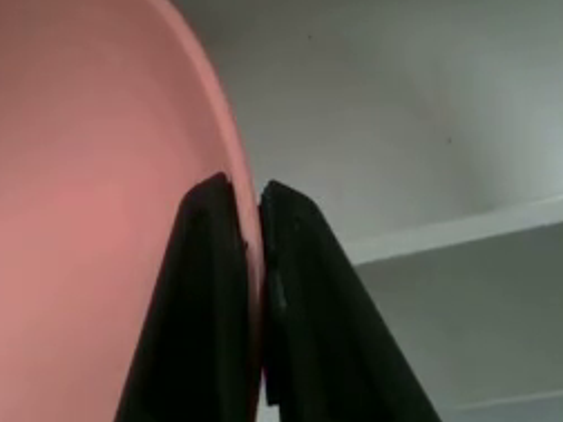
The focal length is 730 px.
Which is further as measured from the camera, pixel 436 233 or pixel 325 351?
pixel 436 233

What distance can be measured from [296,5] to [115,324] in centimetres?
14.0

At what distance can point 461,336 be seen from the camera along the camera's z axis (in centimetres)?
47.4

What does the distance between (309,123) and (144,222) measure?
98 mm

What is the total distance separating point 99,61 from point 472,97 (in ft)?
0.378

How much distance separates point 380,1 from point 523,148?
2.57 inches

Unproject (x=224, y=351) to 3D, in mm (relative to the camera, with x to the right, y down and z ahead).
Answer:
(-7, 17, 87)

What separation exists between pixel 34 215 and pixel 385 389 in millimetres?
96

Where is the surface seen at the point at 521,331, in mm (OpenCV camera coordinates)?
(145, 75, 465)

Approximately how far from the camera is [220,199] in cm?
10.9

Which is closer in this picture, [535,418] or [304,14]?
[304,14]

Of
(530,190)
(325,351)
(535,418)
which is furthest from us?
(535,418)

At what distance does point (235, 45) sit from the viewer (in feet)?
0.803

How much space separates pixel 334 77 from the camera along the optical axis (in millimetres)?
229

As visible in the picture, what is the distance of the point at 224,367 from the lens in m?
0.085

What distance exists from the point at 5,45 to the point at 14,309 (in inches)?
2.25

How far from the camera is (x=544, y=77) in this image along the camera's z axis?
0.211 metres

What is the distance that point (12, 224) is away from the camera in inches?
6.07

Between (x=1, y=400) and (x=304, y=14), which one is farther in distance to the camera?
(x=304, y=14)

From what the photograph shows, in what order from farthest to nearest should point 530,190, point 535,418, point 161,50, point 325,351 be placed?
point 535,418 > point 530,190 > point 161,50 > point 325,351

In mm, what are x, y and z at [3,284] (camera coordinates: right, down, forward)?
(-61, 16, 154)

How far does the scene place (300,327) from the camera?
91 millimetres

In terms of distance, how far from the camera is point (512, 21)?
0.219 m
